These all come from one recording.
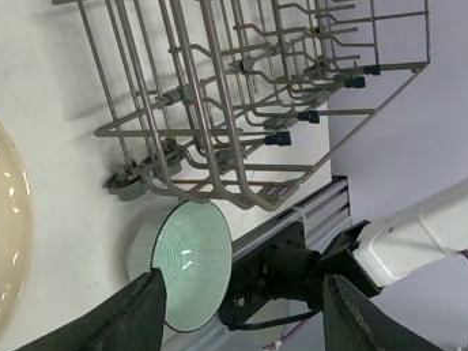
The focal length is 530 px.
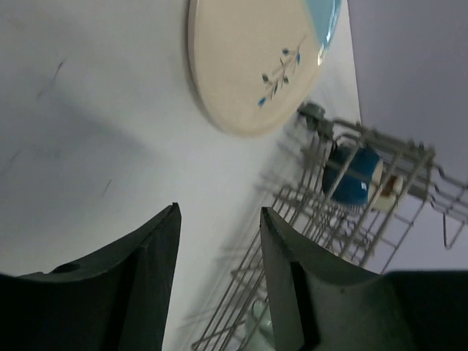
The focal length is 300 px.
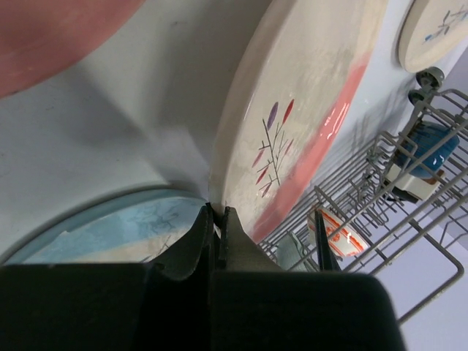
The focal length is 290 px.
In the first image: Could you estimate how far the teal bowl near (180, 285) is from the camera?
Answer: 18.6 inches
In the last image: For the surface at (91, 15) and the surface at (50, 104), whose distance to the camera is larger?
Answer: The surface at (50, 104)
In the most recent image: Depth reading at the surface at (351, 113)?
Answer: 13.9 inches
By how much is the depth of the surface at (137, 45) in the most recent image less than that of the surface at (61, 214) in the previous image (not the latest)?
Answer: 2.6 inches
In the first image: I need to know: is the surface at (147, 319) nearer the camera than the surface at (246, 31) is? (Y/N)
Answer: Y
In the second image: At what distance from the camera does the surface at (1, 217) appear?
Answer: 6.6 inches
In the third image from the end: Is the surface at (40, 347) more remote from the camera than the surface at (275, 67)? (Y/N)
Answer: N
